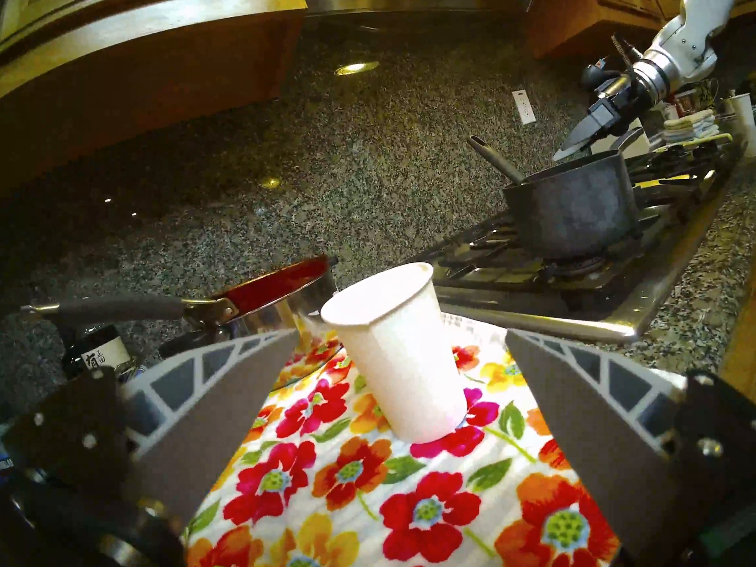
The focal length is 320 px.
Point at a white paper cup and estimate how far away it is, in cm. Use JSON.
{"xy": [388, 321], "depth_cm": 18.2}
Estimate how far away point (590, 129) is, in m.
0.430
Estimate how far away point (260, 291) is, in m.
0.348
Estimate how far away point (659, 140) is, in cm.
102.3
